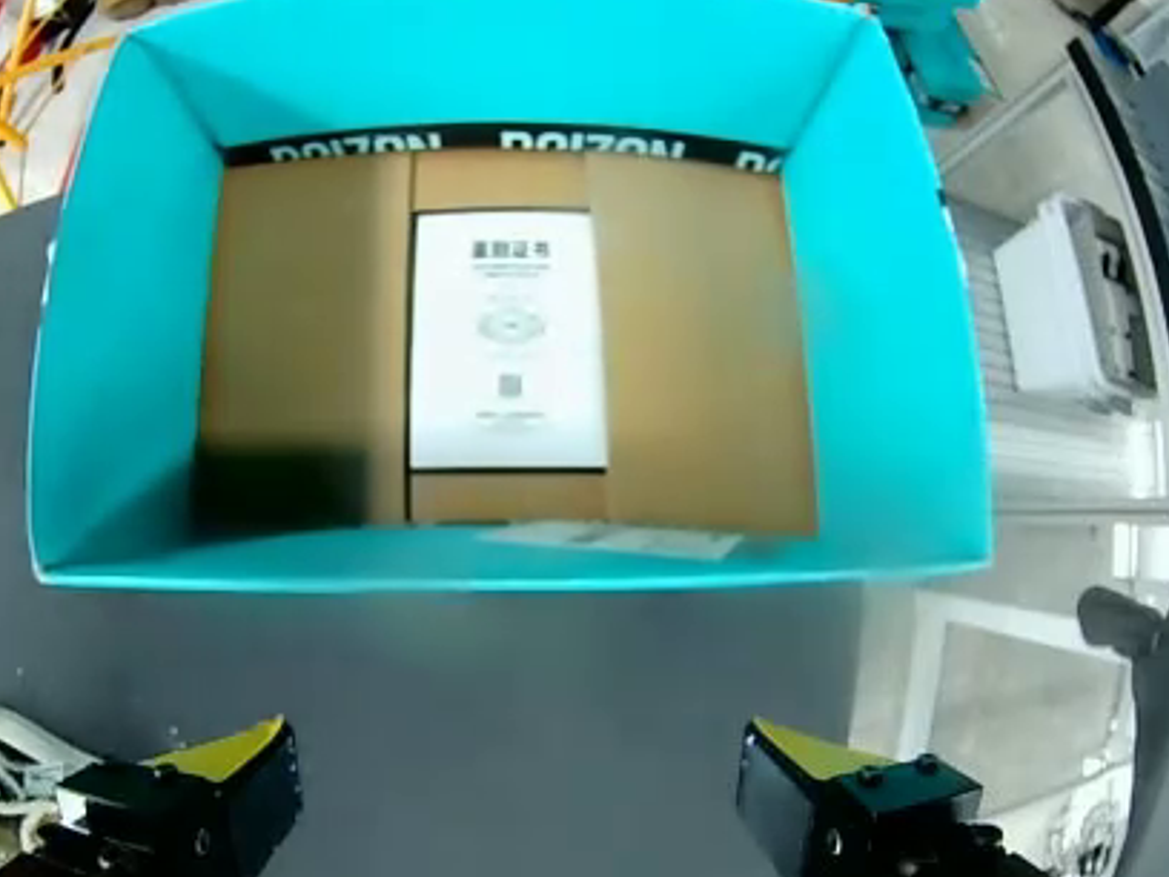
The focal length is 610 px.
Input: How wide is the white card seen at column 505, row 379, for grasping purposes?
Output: About 113 mm.
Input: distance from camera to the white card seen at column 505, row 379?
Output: I'd estimate 347 mm.
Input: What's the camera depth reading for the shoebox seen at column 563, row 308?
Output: It's 347 mm away.
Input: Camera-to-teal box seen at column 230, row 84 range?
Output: Maybe 253 mm.
